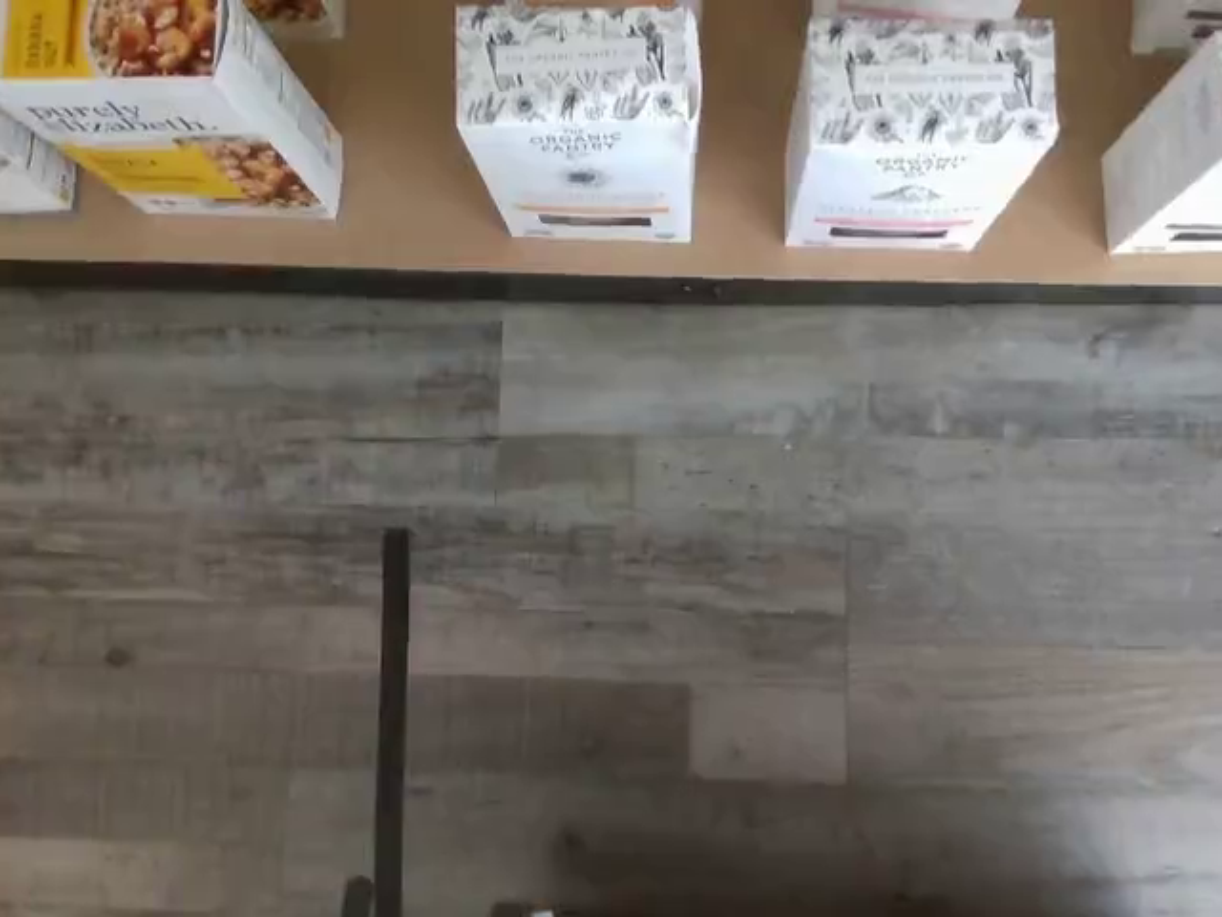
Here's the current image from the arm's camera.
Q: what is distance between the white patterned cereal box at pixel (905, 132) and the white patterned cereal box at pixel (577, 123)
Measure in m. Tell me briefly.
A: Estimated: 0.165 metres.
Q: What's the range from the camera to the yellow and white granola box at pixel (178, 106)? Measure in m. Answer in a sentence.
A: I'd say 0.608 metres.
